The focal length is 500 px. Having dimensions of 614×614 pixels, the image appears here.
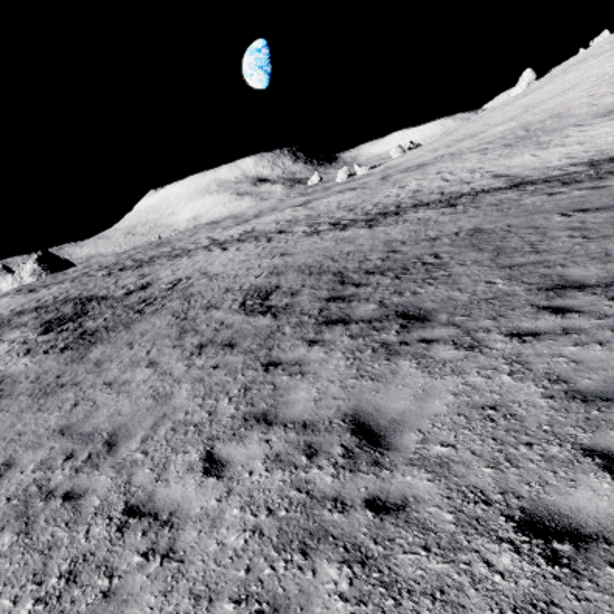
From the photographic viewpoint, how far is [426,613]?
3.48 m

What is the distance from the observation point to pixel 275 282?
1733 centimetres

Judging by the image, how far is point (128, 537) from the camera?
505 centimetres

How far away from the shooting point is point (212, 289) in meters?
19.5

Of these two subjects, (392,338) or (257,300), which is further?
(257,300)

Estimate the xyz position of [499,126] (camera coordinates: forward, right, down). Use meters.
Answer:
(61.67, 22.07, -21.03)

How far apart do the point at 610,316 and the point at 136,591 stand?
277 inches

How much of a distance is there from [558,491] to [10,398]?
1201 centimetres

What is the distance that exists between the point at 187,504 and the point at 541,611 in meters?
3.50

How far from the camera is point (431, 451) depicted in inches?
209

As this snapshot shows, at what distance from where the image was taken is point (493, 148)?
43397mm

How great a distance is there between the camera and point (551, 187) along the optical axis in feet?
68.9

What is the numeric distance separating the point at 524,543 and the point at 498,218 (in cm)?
1514

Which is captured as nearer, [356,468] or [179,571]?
[179,571]

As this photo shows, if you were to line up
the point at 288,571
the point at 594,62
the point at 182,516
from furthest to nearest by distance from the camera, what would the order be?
the point at 594,62 > the point at 182,516 > the point at 288,571

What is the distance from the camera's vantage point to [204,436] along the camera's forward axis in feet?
22.8

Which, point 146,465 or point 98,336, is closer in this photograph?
point 146,465

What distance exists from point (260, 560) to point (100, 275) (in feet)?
157

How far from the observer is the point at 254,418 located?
7104mm

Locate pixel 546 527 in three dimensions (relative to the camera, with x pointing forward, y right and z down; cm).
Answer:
(401, 179, 169)

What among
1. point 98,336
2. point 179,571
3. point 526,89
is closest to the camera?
point 179,571

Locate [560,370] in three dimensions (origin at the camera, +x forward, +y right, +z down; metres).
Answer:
(6.35, 2.98, 0.77)

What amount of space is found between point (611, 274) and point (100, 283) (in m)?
36.3
